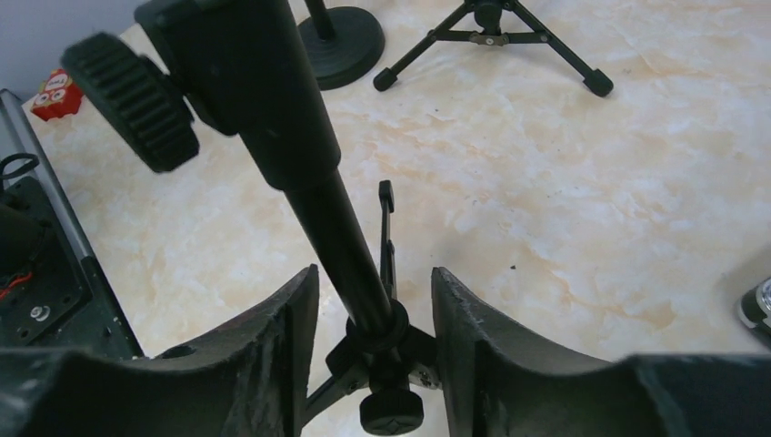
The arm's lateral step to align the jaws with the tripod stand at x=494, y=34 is 101 millimeters right.
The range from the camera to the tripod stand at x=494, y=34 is 346 millimeters.
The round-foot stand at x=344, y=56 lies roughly 300 millimeters from the fingertips.
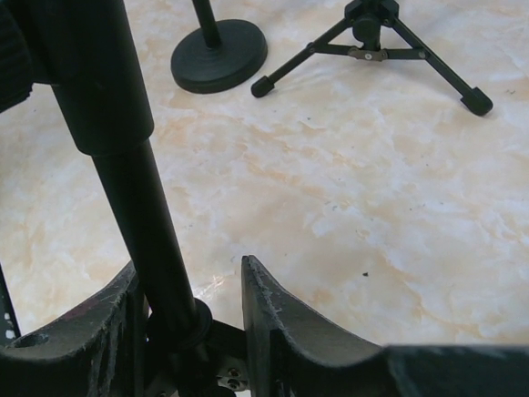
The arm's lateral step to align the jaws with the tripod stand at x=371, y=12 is 137 millimeters right.
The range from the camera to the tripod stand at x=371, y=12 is 319 millimeters.
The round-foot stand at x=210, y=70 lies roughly 314 millimeters from the fingertips.
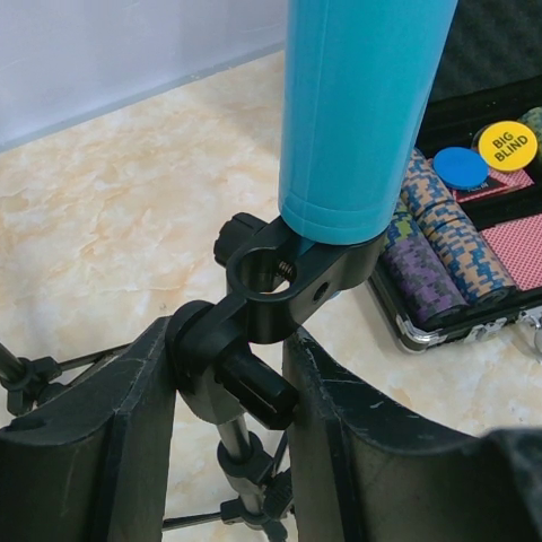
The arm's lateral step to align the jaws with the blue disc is 218 millimeters right.
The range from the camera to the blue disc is 456 millimeters.
